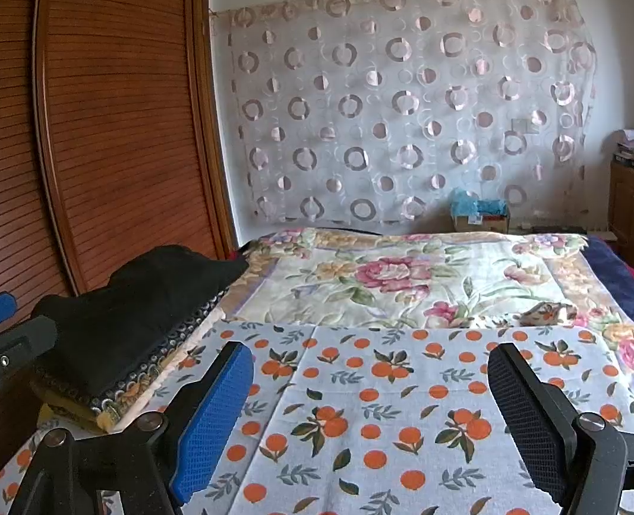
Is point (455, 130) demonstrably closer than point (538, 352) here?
No

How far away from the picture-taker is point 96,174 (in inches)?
33.99

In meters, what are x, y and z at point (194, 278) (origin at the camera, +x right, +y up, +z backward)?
(-0.156, -0.026, -0.450)

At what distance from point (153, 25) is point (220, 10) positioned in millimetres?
1261

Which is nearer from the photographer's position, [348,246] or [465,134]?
[348,246]

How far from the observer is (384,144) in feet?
6.48

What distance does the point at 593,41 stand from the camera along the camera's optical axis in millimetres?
1344

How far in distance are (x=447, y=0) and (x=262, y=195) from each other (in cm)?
162.2

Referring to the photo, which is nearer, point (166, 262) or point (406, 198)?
point (166, 262)

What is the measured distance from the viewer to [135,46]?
35.99 inches

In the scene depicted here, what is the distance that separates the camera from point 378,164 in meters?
2.03

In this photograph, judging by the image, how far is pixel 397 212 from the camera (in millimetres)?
2103

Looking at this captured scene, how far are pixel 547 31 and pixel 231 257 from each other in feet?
6.54

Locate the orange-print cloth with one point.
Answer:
(374,441)

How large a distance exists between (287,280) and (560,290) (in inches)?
34.13

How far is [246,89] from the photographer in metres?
2.07

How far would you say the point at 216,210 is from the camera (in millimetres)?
1425

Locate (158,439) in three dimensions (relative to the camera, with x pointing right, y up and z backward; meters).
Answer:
(-0.039, -0.042, -0.073)
